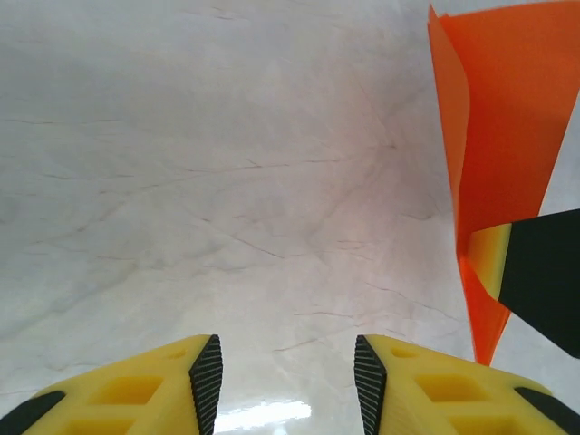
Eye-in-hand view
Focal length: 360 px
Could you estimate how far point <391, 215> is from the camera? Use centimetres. 22.9 cm
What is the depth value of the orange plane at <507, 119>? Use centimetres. 17.4 cm
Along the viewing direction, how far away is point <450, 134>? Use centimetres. 18.9 cm
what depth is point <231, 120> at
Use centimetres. 18.6 cm
